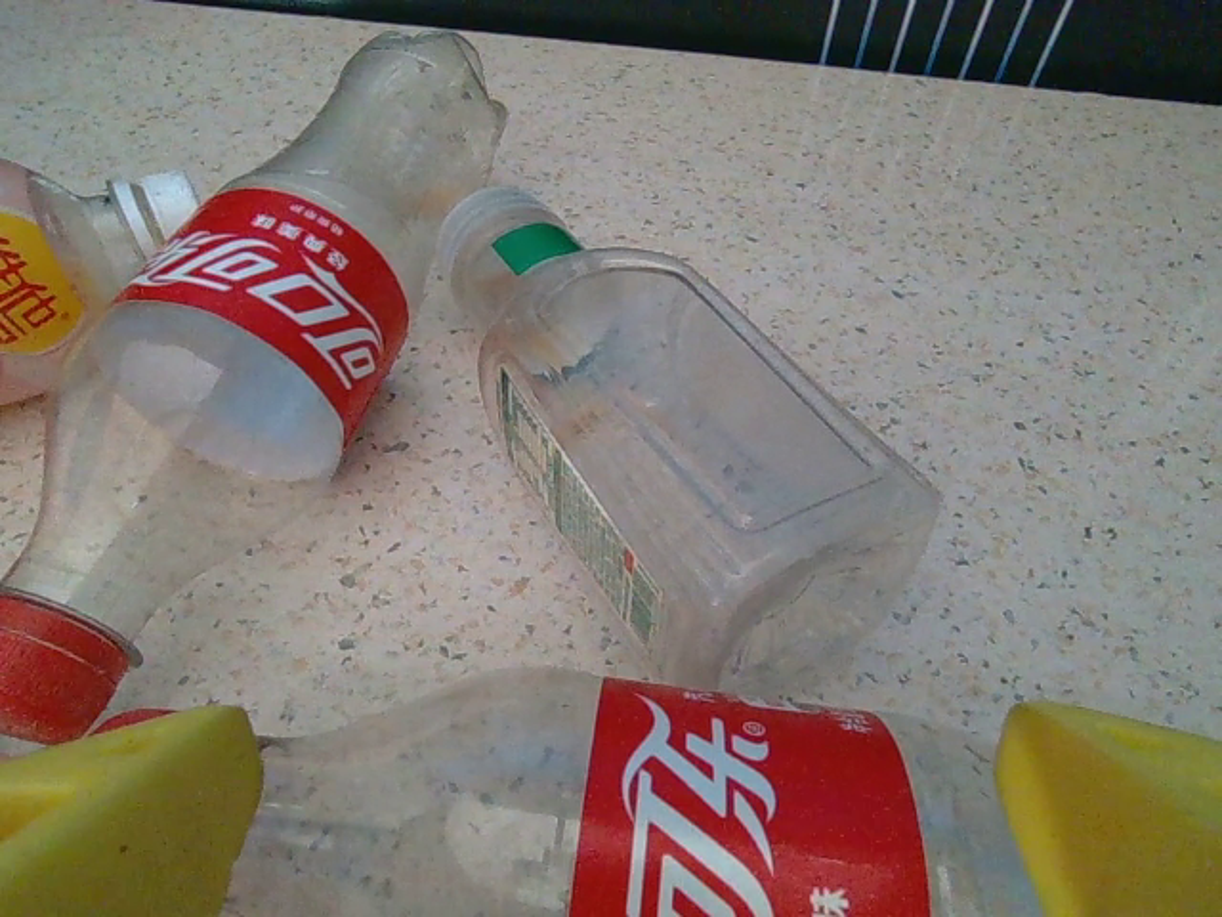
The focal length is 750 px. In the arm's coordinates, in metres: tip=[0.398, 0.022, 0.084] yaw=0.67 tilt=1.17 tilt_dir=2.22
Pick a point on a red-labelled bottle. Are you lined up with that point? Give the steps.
Red-labelled bottle: pixel (764, 812)
Where the gripper would land, going straight down: (619, 777)
Gap right in the image ≈ 0.020 m
Gap up in the image ≈ -0.004 m
Image right, in the arm's axes = (cos(yaw), sin(yaw)) = (cos(0.67), sin(0.67)) = (0.784, 0.621)
Image up, in the arm's axes = (-sin(yaw), cos(yaw)) = (-0.621, 0.784)
Move = gap right × image right + gap up × image up = 0.020 × (0.784, 0.621) + (-0.004) × (-0.621, 0.784) = (0.018, 0.009) m
New position = tip + move = (0.398, 0.022) + (0.018, 0.009) = (0.416, 0.031) m
Distance to move = √(0.018² + 0.009²) = 0.02012 m
Lined up (within 0.02 m)? 0.02012 ≥ 0.02, so no
